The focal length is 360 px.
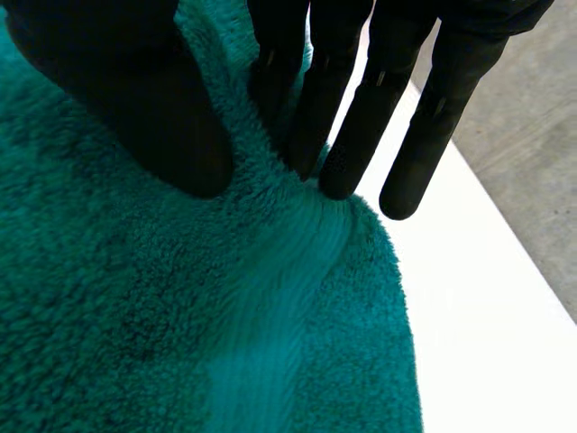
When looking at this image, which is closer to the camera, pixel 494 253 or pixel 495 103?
pixel 494 253

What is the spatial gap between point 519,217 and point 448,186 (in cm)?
15.1

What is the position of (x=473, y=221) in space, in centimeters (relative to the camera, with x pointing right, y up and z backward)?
(22.1, -0.9, -41.5)

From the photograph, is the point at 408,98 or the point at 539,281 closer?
the point at 539,281

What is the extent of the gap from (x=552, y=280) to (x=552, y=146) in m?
0.177

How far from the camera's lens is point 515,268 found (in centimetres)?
41.5

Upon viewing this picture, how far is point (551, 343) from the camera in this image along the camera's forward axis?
14.07 inches

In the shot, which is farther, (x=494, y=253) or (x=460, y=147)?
(x=460, y=147)

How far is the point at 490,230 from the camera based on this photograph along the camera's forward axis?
0.434 metres

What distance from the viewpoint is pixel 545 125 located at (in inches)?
18.79

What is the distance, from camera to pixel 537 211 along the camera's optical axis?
0.477 metres

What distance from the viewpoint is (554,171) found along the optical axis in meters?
0.466

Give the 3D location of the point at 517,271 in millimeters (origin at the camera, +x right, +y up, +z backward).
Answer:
(271, -68, -411)

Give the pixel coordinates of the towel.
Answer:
(135, 316)

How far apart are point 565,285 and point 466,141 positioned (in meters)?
0.243

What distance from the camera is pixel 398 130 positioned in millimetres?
444

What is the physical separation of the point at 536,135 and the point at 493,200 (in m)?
0.103

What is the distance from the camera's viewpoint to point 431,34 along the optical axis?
0.610 meters
